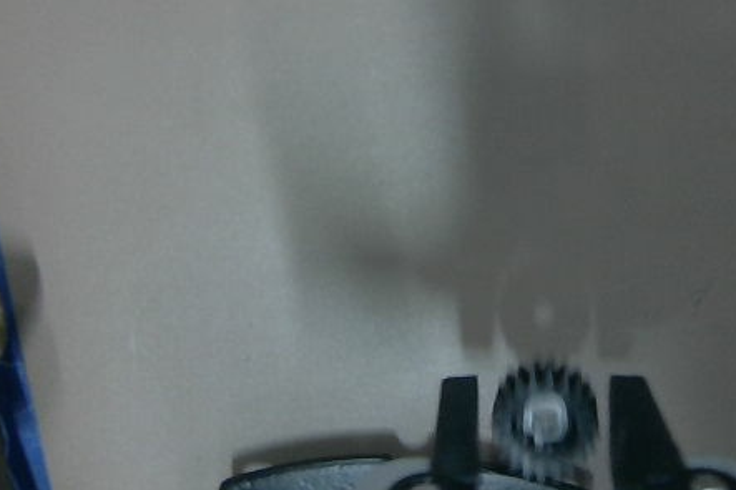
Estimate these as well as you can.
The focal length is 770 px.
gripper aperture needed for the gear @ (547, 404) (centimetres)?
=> 2.1 centimetres
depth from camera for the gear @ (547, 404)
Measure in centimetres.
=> 15.2 centimetres
